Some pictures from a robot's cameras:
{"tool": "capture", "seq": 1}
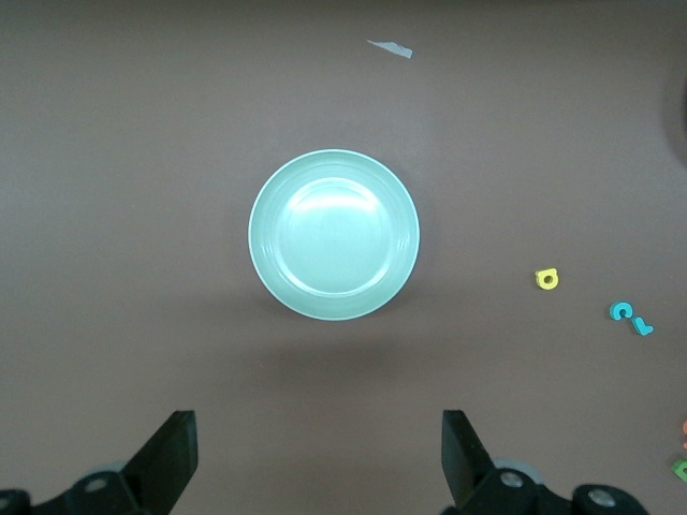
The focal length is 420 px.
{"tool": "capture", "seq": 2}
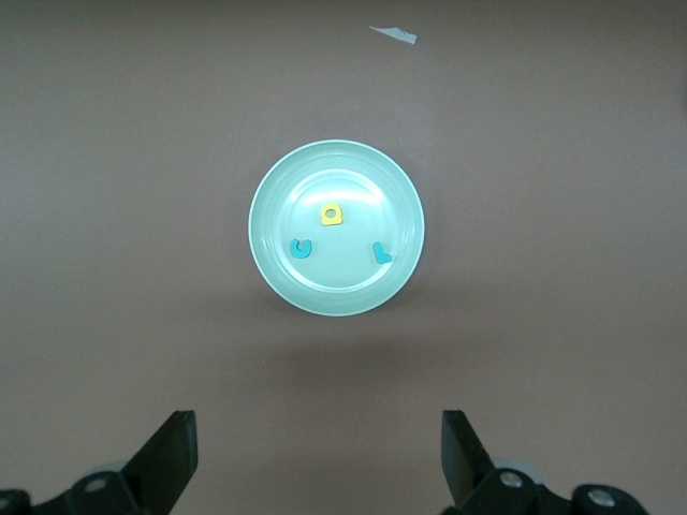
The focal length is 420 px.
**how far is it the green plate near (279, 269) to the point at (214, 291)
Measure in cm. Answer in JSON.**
{"estimate_cm": 9}

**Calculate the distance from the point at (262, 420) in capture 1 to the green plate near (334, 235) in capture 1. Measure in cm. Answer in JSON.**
{"estimate_cm": 25}

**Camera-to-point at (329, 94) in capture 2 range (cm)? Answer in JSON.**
{"estimate_cm": 48}

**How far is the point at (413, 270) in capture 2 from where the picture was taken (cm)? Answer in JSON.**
{"estimate_cm": 49}

